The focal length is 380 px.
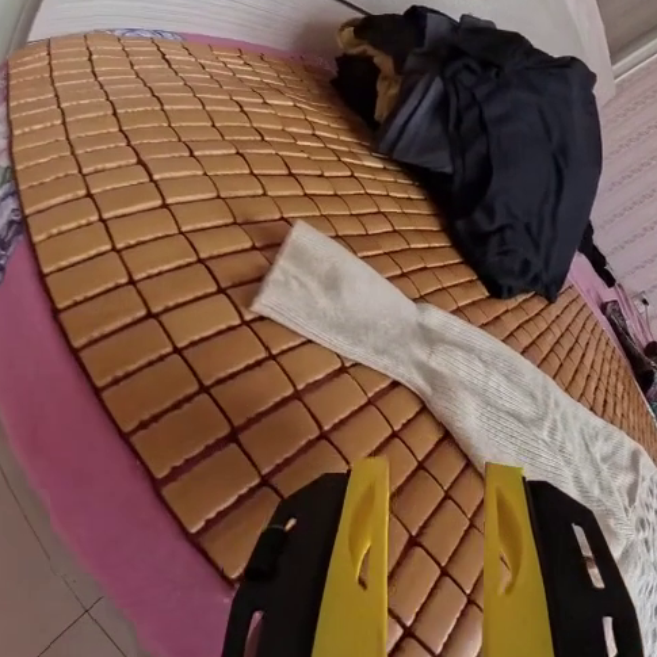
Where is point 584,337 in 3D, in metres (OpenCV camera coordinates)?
(0.463, -0.009, 0.604)

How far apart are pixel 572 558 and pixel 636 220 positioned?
200.9 cm

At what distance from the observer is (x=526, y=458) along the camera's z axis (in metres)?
0.27

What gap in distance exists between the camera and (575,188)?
1.534 feet

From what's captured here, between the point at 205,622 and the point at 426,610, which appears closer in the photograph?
the point at 205,622

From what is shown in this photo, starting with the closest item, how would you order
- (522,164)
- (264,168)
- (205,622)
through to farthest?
(205,622)
(264,168)
(522,164)

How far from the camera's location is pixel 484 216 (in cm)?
44.4

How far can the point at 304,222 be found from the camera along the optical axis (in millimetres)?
278

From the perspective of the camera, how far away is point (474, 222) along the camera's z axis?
448mm

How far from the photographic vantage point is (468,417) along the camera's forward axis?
254 mm

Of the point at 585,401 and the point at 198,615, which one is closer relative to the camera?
the point at 198,615

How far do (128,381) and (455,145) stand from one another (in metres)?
0.42

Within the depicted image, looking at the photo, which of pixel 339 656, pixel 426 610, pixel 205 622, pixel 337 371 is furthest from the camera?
pixel 337 371

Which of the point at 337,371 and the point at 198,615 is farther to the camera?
the point at 337,371

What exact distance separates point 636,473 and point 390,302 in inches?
17.93

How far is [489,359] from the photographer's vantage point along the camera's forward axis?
31.3 cm

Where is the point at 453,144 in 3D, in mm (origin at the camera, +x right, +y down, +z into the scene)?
(130, -228, 431)

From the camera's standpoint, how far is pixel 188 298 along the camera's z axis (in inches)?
8.16

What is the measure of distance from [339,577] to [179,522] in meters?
0.09

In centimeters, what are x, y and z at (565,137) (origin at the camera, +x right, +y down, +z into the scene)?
(28.4, -28.3, 43.3)

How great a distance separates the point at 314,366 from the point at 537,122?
1.427 feet

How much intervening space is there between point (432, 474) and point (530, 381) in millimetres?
178

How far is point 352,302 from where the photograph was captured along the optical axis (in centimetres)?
26.6
